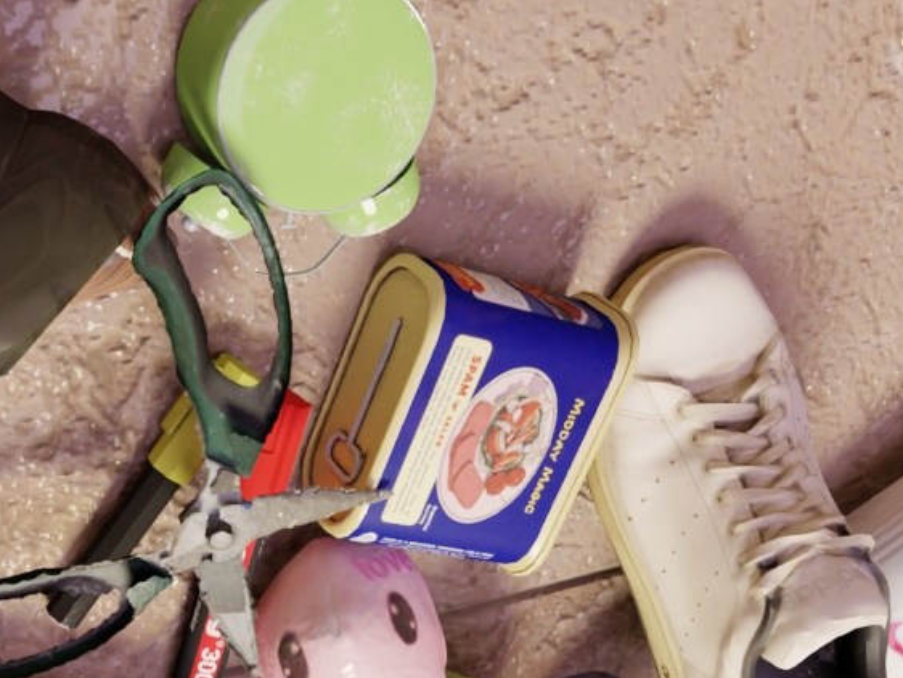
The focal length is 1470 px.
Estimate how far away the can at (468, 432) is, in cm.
57.8
